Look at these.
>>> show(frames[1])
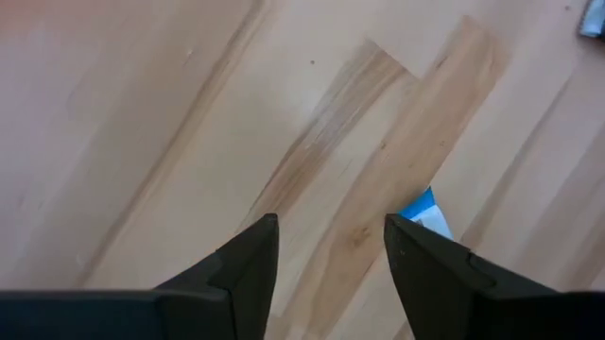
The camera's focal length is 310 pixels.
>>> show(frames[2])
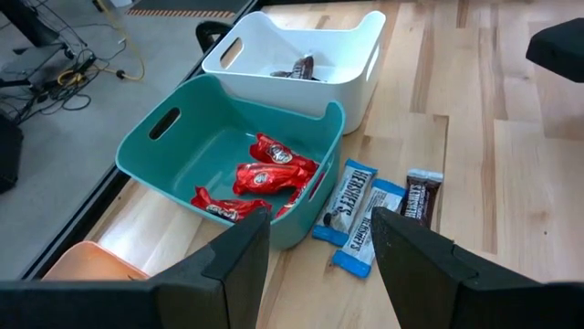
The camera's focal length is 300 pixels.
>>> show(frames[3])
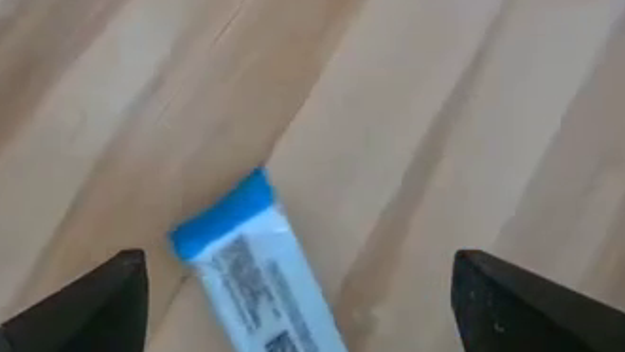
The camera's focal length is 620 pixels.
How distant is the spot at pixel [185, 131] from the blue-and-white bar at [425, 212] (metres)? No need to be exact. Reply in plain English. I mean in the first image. Going straight from the blue-and-white bar at [425, 212] to the spot at pixel [185, 131] covers 0.15 meters.
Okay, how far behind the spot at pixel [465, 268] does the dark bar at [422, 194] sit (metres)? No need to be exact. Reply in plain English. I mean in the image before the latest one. Compared with the spot at pixel [465, 268], the dark bar at [422, 194] is farther from the lens by 0.21 meters.
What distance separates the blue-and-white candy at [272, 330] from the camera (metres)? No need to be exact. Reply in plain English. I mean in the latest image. Measured from the camera, the blue-and-white candy at [272, 330] is 0.18 meters away.
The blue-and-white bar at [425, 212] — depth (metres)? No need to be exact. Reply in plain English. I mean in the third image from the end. From where the picture was taken, the blue-and-white bar at [425, 212] is about 0.19 meters away.
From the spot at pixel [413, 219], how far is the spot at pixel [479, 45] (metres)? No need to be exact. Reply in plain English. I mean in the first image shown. The 3D distance between the spot at pixel [413, 219] and the spot at pixel [479, 45] comes to 0.11 meters.
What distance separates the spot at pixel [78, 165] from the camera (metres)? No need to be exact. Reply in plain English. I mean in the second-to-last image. The distance between the lens and the spot at pixel [78, 165] is 1.78 meters.
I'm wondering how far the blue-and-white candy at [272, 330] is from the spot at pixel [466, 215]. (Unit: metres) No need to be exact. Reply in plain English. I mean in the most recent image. A string stretched from the spot at pixel [466, 215] to the blue-and-white candy at [272, 330] would measure 0.08 meters.
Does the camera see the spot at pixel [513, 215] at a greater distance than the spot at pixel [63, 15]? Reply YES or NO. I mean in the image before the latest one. NO
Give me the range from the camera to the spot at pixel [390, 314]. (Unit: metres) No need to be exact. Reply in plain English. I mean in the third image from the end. From the lens, the spot at pixel [390, 314] is about 0.20 meters away.
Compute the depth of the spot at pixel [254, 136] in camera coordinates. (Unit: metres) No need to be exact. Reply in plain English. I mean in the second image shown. From the lens, the spot at pixel [254, 136] is about 0.37 meters away.
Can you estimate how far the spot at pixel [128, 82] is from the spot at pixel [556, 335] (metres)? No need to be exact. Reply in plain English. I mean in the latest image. The 3D distance between the spot at pixel [556, 335] and the spot at pixel [128, 82] comes to 0.13 meters.
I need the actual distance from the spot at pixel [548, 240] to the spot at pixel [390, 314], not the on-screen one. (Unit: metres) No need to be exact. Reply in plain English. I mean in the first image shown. From the spot at pixel [548, 240] to the spot at pixel [390, 314] it is 0.13 meters.
